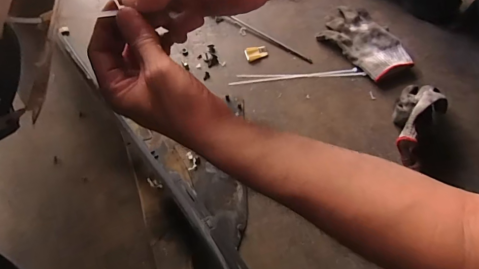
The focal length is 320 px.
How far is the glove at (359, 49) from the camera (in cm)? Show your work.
Opposite edges: (334, 11), (411, 67)
Physical span ≈ 18.4 cm
Span in the image = √((411 − 334)² + (67 − 11)²) = 95 px
Distance from the camera = focal length × physical span / span in the image = 320 × 18.4 / 95 = 62.0 cm
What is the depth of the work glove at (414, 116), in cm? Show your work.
Opposite edges: (437, 88), (401, 162)
Physical span ≈ 13.6 cm
Span in the image = √((437 − 401)² + (162 − 88)²) = 82 px
Distance from the camera = focal length × physical span / span in the image = 320 × 13.6 / 82 = 53.1 cm
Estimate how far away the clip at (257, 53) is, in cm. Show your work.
Opposite edges: (244, 54), (268, 54)
Physical span ≈ 4.7 cm
Span in the image = 268 − 244 = 24 px
Distance from the camera = focal length × physical span / span in the image = 320 × 4.7 / 24 = 62.7 cm
